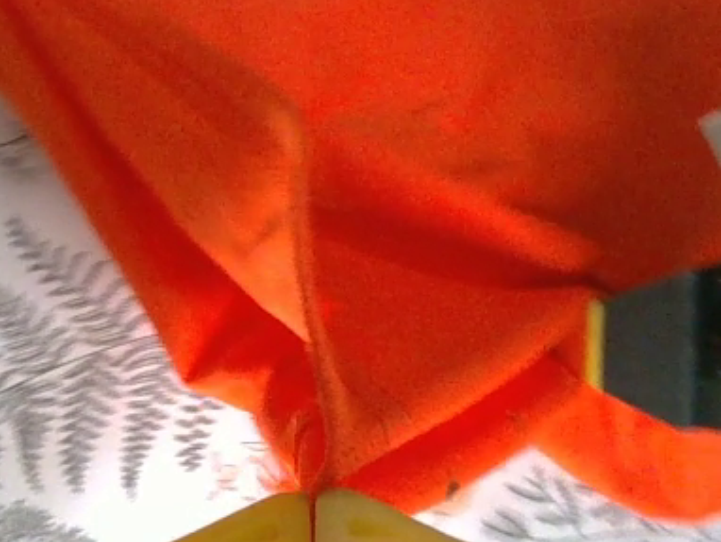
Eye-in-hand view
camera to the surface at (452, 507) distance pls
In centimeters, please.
Estimated at 30.7 centimeters.
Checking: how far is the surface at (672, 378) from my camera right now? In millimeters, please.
275 millimeters from the camera.
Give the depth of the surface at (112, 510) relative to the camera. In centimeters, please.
About 24.0 centimeters from the camera.
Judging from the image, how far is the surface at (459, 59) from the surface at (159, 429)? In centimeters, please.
Looks like 19.6 centimeters.
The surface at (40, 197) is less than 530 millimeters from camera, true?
Yes.
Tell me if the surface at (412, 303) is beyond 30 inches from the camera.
No.
